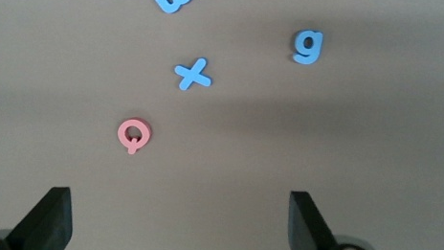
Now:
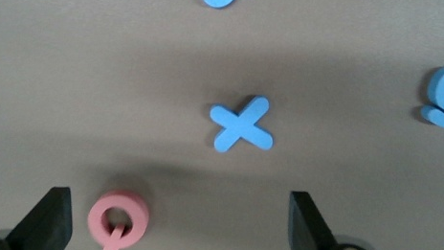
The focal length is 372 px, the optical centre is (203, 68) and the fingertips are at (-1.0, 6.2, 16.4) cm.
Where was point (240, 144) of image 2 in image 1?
[193, 85]
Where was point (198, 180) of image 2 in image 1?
[174, 107]
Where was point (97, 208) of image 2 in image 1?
[121, 127]
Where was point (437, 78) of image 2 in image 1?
[296, 37]
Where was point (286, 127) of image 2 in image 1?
[218, 73]
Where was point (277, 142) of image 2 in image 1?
[214, 81]
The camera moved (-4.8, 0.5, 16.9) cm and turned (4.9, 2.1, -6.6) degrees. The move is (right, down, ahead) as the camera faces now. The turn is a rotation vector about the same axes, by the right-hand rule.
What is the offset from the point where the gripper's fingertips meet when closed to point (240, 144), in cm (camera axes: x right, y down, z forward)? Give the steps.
Same point in image 1: (193, 85)
Lens distortion: small
With the camera's turn undone = (193, 85) rotated by (-4.9, -2.1, 6.6) degrees = (175, 115)
Parallax in x = 175 - 240 = -65 px
Pixels from centre = 175 - 203 = -28 px
Depth = (focal length · move right - pixels from centre · move ahead) / parallax = (372 · (-4.8) - (-28) · 16.9) / (-65) = (-1785.6 - (-473.2)) / (-65) = -1312.4 / (-65) = 20.2 cm
Right of the camera = (x - centre x) · depth / focal length = (240 - 203) · 20.2 / 372 = 2.0 cm
Down from the camera = (y - centre y) · depth / focal length = (144 - 68) · 20.2 / 372 = 4.1 cm
From the fingertips = (right, down, depth) - fingertips = (2.0, 4.1, 20.2) - (-1.0, 6.2, 16.4) = (3.0, -2.1, 3.8) cm
Between the fingers? no
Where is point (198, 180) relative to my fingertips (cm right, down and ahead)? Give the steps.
Same point in image 1: (174, 107)
Lens distortion: small
With the camera's turn undone = (174, 107) rotated by (-4.9, -2.1, 6.6) degrees = (154, 135)
Parallax in y = 135 - 180 = -45 px
Pixels from centre = 135 - 68 = 67 px
Depth = (focal length · move down - pixels from centre · move ahead) / parallax = (372 · 0.5 - 67 · 16.9) / (-45) = (186 - 1132.3) / (-45) = -946.3 / (-45) = 21.0 cm
Right of the camera = (x - centre x) · depth / focal length = (198 - 203) · 21.0 / 372 = -0.3 cm
Down from the camera = (y - centre y) · depth / focal length = (180 - 68) · 21.0 / 372 = 6.3 cm
From the fingertips = (right, down, depth) - fingertips = (-0.3, 6.3, 21.0) - (-1.0, 6.2, 16.4) = (0.7, 0.1, 4.6) cm
Between the fingers? no
